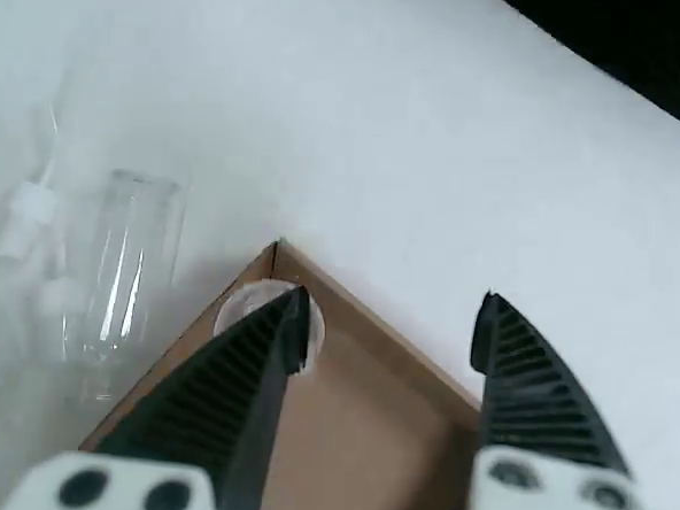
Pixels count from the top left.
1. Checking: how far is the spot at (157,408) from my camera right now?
9.3 centimeters
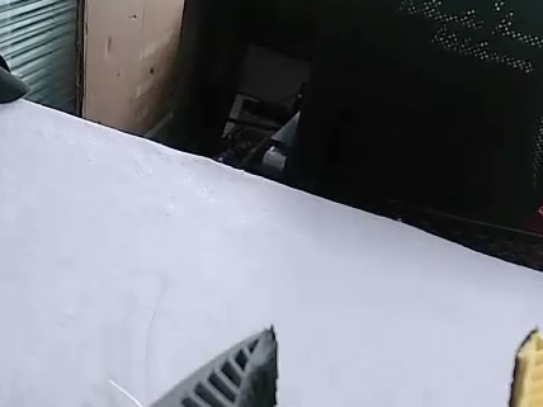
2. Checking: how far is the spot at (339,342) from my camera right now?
37.9 centimeters
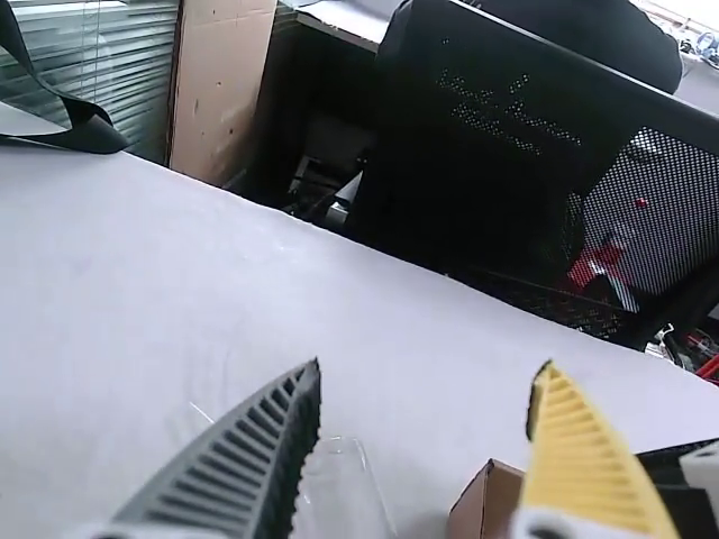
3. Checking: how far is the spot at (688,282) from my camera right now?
66.2 centimeters
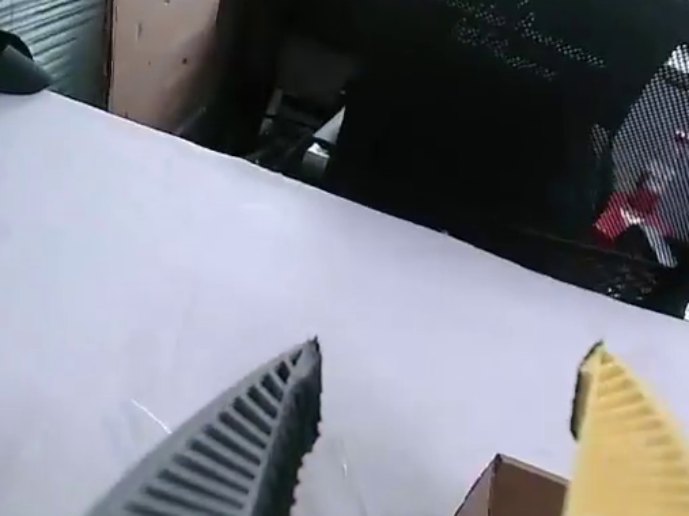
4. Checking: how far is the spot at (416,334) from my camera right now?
42.5 centimeters
